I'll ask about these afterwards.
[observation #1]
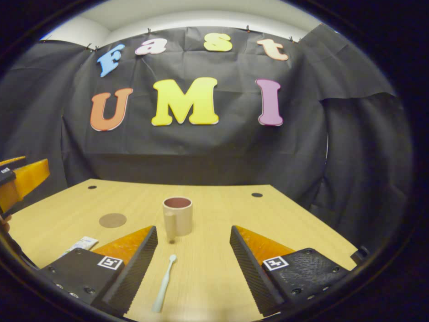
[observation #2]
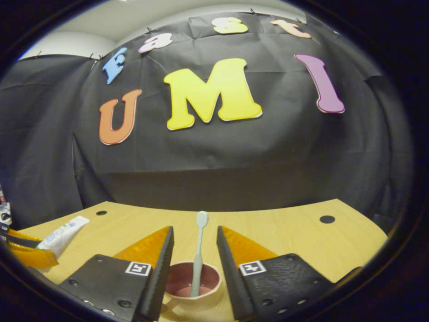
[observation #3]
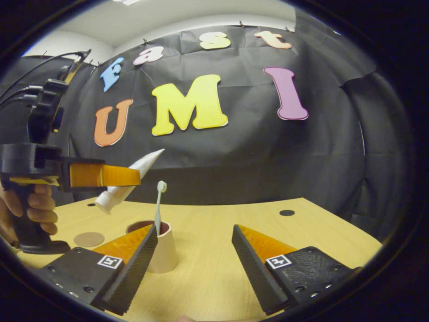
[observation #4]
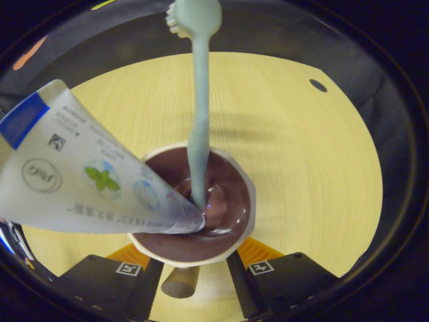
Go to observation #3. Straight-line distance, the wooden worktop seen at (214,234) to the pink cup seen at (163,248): 19 cm.
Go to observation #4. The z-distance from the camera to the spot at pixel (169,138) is 21 cm.
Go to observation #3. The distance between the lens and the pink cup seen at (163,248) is 18 cm.
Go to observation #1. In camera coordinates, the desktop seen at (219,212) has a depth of 48 cm.
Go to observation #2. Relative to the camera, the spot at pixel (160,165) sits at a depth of 52 cm.
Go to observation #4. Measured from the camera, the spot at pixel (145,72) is 27 cm away.
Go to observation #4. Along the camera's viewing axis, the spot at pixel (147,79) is 26 cm out.
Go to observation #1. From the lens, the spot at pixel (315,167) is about 75 cm away.
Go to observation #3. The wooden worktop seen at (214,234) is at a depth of 33 cm.
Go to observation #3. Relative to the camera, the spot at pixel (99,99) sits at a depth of 68 cm.
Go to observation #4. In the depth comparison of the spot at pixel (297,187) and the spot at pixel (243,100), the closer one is the spot at pixel (297,187).
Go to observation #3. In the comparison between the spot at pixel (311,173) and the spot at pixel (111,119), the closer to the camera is the spot at pixel (311,173).
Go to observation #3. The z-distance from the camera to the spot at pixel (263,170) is 55 cm.
